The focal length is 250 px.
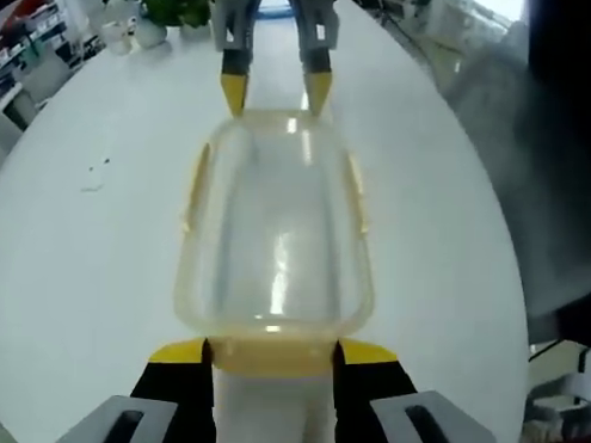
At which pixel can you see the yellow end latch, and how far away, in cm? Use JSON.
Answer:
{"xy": [271, 357], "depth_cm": 10.8}

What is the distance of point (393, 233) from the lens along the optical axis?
25.4 cm

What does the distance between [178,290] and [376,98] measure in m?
0.402

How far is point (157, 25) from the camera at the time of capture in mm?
500

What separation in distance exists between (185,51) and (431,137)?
24.15 inches

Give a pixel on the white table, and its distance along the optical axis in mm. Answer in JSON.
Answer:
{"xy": [60, 257], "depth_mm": 229}

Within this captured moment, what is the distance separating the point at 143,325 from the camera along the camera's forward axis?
0.200m

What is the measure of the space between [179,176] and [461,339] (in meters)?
0.373

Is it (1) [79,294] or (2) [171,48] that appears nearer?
(1) [79,294]

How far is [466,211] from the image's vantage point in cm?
26.8

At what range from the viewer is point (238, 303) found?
0.174 metres

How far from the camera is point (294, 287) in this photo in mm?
185

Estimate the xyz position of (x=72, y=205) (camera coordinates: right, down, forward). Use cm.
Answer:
(-33.2, -2.4, 27.0)

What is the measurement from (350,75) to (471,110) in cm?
25.4

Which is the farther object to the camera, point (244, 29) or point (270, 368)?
point (244, 29)

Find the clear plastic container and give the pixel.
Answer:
[275, 233]

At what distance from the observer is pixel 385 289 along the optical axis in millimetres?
225

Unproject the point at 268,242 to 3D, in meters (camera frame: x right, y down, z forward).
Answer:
(-0.022, 0.017, 0.201)

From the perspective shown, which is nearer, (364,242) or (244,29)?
(244,29)

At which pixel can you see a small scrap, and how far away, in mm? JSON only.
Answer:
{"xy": [96, 173], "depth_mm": 299}

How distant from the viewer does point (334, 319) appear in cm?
17.5
